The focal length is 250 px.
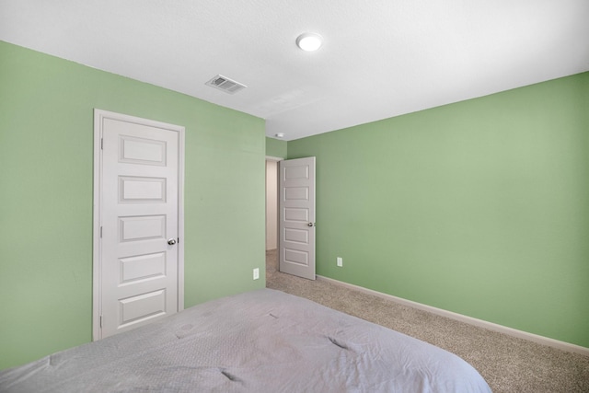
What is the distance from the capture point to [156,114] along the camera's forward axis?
2484mm

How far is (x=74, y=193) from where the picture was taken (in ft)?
6.64

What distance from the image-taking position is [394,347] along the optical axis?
120 centimetres

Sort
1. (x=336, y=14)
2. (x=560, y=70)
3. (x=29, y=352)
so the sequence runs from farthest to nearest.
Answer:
(x=560, y=70) → (x=29, y=352) → (x=336, y=14)

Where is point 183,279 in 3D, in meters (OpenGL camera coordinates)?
(-1.18, -0.88, -2.62)

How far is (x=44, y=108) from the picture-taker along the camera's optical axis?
75.2 inches

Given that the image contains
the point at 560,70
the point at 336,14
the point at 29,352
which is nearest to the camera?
the point at 336,14

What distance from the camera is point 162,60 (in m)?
2.02

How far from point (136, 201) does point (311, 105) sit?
2148 millimetres

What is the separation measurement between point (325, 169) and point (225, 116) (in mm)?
1858

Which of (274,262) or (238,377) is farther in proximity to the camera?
(274,262)

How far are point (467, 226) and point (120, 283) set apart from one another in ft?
11.8

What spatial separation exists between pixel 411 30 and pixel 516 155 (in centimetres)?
179

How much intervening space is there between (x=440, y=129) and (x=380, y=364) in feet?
9.15

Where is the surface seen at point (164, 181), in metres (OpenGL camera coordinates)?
(-1.34, 0.15, -2.53)

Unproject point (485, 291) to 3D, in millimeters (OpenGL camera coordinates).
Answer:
(2040, -1013, -2629)

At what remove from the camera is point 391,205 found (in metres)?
3.38

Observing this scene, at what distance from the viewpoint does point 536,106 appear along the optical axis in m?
2.38

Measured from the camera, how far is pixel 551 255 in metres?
2.30

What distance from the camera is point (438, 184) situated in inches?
117

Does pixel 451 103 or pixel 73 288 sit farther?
pixel 451 103

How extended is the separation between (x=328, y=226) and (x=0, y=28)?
3.90 m

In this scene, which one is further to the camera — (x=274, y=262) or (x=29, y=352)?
(x=274, y=262)
